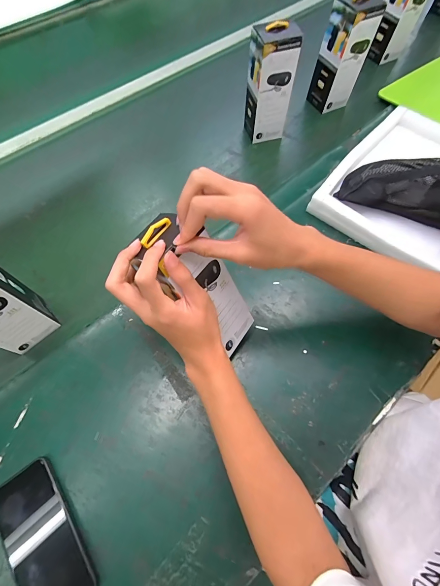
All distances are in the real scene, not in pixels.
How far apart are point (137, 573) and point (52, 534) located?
0.113m

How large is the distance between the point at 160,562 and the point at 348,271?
41.2 cm

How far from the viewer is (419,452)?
0.353m

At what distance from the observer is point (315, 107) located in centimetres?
73.9

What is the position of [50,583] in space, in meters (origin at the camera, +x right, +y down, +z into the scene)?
(-0.196, 0.334, 0.327)

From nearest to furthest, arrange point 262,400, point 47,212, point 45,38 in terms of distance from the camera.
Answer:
1. point 262,400
2. point 47,212
3. point 45,38

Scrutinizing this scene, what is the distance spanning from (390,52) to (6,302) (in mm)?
1134

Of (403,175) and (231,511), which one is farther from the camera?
(403,175)

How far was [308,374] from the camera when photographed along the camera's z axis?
17.71 inches

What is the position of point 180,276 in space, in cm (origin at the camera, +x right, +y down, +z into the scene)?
(-4.2, -1.8, 29.4)

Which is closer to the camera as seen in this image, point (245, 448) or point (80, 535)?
point (245, 448)

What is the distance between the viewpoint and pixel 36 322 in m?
0.423

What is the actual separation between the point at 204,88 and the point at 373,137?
460 mm

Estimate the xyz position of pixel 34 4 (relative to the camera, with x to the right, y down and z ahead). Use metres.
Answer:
(-0.736, -1.144, 1.051)

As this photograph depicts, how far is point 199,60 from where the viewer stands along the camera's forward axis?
0.822 meters

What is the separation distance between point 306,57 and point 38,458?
3.162ft

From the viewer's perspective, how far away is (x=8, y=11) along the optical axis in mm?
1050

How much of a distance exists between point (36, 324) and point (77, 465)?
210 millimetres

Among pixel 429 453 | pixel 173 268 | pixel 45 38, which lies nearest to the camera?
pixel 173 268

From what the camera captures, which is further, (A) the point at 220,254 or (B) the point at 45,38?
(B) the point at 45,38

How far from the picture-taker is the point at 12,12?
1.052m

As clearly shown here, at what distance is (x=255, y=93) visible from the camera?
0.587m

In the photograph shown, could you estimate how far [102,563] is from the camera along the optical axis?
0.341 metres
